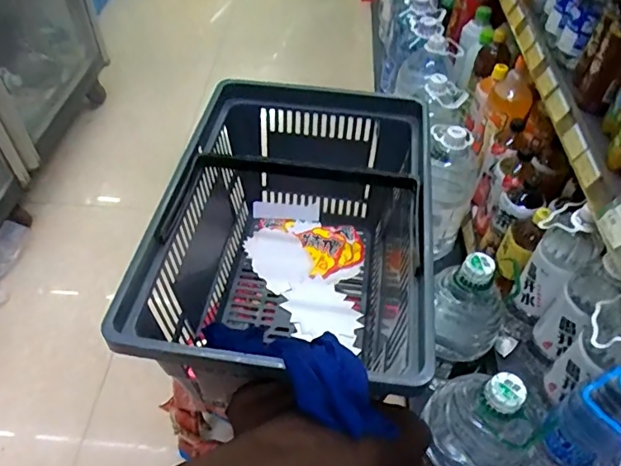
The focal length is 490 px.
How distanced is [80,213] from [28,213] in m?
0.11

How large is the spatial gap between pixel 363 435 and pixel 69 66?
150.7cm

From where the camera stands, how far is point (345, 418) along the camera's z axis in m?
0.43

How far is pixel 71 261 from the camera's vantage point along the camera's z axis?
45.69 inches

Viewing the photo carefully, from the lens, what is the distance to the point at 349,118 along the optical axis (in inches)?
30.71

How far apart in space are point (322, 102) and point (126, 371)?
727mm

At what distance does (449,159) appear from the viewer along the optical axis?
1065mm

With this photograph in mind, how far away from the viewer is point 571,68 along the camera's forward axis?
90.8 cm

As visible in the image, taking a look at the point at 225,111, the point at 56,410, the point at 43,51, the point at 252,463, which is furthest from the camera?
the point at 43,51

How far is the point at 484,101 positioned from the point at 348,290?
2.143 feet

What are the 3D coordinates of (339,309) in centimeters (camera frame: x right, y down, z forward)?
(4.6, 12.0, 77.6)

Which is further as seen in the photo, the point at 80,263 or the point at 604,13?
the point at 80,263

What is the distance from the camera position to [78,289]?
113.9 cm

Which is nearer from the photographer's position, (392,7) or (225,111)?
(225,111)

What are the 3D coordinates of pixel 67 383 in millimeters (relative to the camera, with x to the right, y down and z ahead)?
(-516, 320, 1033)

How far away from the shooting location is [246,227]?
0.86 m

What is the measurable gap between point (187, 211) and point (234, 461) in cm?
32.6

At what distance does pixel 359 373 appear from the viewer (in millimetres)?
435

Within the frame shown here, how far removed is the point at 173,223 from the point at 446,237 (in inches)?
28.95

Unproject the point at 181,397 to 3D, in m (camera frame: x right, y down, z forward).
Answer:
(-0.193, 0.246, 0.730)

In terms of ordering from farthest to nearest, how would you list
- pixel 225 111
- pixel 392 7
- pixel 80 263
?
pixel 392 7 → pixel 80 263 → pixel 225 111

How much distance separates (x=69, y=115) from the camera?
1499mm

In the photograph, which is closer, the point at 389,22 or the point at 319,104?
the point at 319,104
